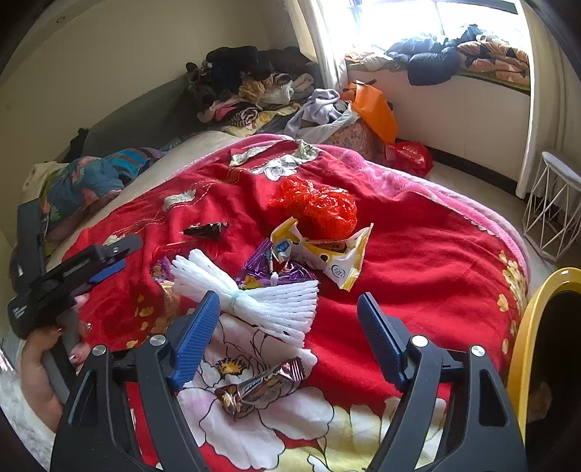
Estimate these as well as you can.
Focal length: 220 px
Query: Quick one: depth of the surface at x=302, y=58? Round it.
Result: Roughly 142 centimeters from the viewpoint.
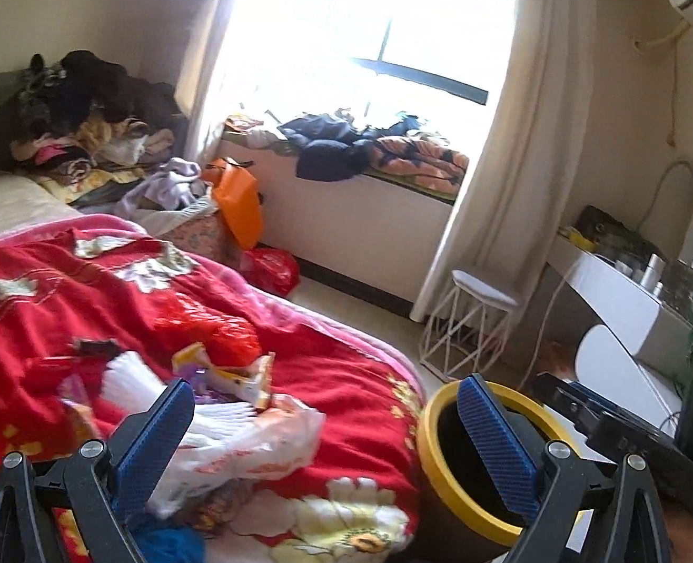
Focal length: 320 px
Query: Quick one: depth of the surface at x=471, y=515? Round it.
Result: Roughly 23 centimeters from the viewpoint.
